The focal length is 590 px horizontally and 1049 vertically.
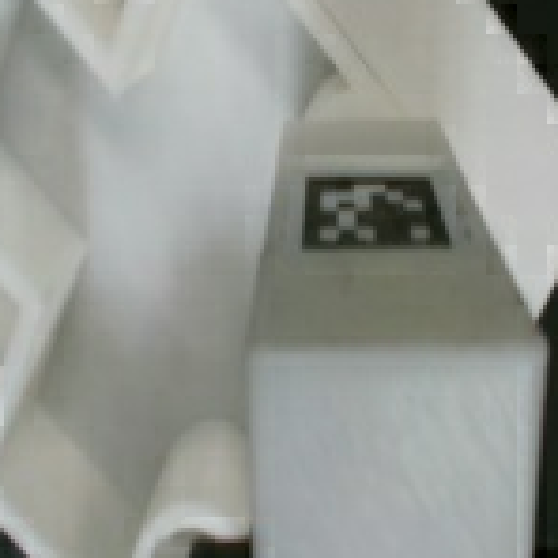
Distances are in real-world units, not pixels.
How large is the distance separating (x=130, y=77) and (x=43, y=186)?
0.041 m

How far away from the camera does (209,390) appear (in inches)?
6.84

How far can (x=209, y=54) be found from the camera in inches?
6.21

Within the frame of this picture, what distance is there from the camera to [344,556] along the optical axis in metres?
0.066

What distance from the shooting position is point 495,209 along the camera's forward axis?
0.428 ft

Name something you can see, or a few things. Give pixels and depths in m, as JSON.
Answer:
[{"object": "tall white chair block", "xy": [390, 420], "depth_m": 0.063}, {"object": "large white cross-shaped chair slab", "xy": [122, 213], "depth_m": 0.168}]

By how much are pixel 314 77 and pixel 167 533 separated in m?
0.075

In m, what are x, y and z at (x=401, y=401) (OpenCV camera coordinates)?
(0.013, 0.007, 0.063)

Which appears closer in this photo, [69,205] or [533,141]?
[533,141]

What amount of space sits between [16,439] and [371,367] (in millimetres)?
136

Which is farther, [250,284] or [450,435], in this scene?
[250,284]

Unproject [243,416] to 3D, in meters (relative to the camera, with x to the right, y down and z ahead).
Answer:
(-0.010, 0.022, 0.174)

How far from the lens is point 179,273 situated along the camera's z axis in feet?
0.554

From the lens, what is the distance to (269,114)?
158mm

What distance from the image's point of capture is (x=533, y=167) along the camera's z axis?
5.02 inches

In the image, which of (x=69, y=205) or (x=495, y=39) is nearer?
(x=495, y=39)

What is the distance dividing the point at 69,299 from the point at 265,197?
58mm

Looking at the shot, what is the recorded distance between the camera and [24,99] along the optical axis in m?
0.165
